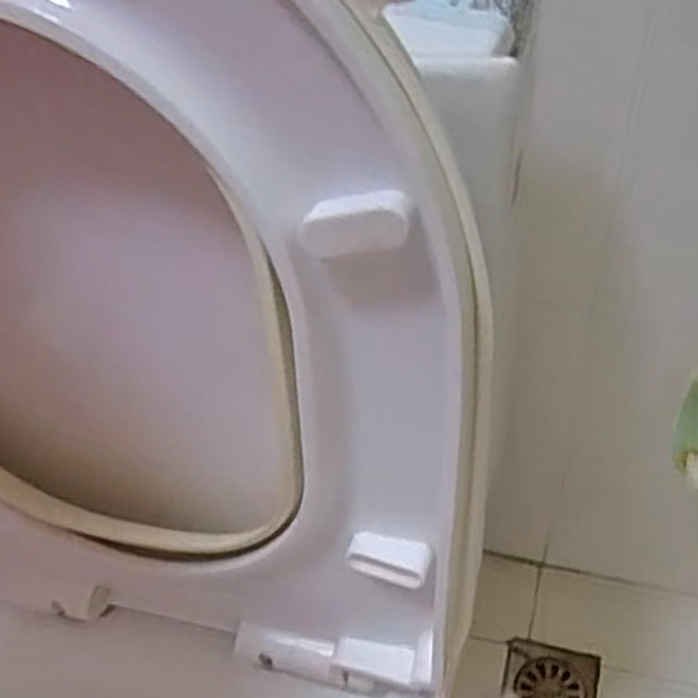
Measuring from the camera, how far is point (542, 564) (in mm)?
940

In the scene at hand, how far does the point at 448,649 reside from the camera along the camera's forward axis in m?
0.45

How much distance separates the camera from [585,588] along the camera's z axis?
92.3cm

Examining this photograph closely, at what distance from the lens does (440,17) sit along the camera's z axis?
321mm

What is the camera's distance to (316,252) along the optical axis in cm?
29.0

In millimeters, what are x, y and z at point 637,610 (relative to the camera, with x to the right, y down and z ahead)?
(336, 304, 904)

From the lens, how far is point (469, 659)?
89.8 centimetres

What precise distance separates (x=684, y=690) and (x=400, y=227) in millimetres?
792

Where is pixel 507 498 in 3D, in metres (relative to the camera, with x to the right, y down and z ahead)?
(0.179, 0.168, 0.894)

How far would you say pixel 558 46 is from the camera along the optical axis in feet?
1.71

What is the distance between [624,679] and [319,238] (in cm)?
77.8

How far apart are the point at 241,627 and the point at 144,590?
7.4cm

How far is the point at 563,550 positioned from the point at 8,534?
2.001 feet

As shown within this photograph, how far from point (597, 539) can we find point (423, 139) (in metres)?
0.72

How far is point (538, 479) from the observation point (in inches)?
33.90

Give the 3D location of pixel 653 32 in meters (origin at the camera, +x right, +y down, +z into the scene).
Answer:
(0.184, -0.191, 0.476)

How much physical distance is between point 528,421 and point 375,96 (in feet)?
2.05

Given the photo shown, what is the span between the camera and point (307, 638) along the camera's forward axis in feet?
1.60
